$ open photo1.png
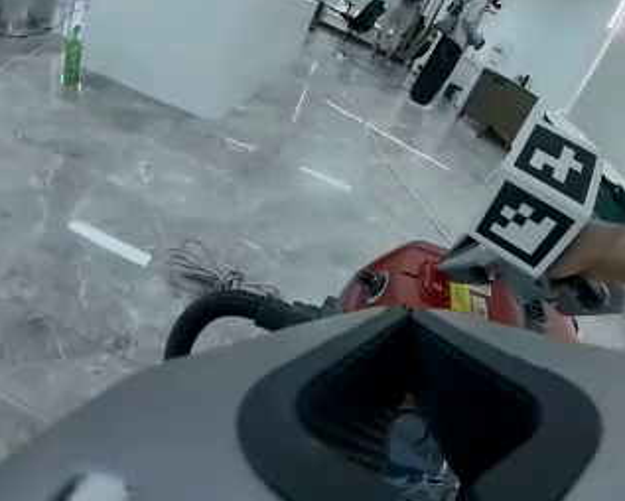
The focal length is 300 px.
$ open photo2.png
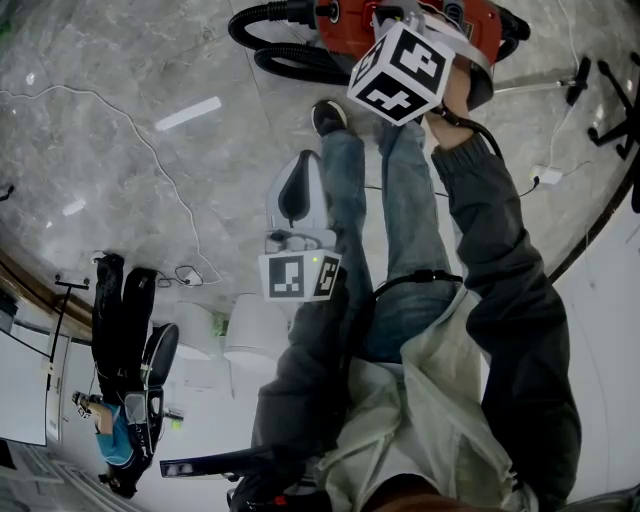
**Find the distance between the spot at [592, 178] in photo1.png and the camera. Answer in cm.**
It's about 13 cm away.

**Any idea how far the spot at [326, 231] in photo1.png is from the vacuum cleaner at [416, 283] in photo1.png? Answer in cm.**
Around 68 cm, point to point.

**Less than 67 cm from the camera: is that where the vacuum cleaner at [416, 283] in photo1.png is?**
yes

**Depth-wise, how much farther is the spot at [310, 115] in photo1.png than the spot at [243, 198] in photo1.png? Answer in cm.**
64 cm, approximately.

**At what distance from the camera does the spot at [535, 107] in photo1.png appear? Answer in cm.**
Estimated at 226 cm.

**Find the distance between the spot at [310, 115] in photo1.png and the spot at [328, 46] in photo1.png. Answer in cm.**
It's about 289 cm.

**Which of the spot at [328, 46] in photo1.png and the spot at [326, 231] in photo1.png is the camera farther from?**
It would be the spot at [328, 46] in photo1.png.

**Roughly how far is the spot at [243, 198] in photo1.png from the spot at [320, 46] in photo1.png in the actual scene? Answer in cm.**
Somewhere around 352 cm.

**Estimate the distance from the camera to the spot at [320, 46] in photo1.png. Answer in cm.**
About 342 cm.

